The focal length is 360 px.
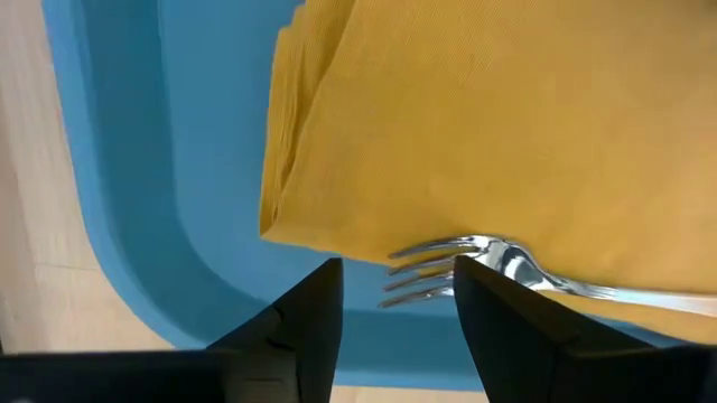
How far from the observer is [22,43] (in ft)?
0.360

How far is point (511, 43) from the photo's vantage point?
0.100 m

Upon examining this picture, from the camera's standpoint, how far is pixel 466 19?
9.7 centimetres

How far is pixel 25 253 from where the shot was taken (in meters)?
0.136

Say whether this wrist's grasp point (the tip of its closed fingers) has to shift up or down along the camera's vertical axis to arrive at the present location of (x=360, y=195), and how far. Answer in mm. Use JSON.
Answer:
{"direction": "up", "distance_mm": 22}

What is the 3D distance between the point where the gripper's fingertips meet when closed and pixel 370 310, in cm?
4.6

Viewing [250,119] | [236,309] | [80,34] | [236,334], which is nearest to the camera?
[236,334]

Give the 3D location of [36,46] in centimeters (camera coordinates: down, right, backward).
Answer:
(-4.9, -9.9, -11.0)

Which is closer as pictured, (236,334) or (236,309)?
(236,334)

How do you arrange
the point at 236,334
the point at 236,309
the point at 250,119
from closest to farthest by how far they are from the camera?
the point at 236,334, the point at 250,119, the point at 236,309

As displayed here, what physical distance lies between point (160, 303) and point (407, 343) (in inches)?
3.62

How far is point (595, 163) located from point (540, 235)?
0.029m

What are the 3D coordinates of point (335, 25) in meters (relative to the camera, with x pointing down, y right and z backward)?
(-0.047, -0.007, -0.094)

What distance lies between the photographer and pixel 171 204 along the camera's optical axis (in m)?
0.128

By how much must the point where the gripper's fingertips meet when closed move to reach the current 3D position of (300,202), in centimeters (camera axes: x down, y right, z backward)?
(-2.0, -2.9, -0.5)

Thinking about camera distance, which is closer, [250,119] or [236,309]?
[250,119]

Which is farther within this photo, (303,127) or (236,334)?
(303,127)

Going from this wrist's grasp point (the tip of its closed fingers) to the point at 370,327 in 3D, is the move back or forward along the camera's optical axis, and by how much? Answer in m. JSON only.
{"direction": "forward", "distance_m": 0.037}

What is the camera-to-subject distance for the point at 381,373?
13.7 centimetres

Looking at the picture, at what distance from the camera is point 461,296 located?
0.325 ft

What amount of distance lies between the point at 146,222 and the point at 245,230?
0.032 metres

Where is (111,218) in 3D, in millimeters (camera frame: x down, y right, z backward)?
(4, -76, -110)

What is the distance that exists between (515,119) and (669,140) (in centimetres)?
4.9

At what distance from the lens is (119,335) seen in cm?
15.1

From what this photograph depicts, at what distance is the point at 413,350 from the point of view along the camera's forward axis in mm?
142

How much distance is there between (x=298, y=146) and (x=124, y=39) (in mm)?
56

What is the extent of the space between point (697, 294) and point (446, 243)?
9.8cm
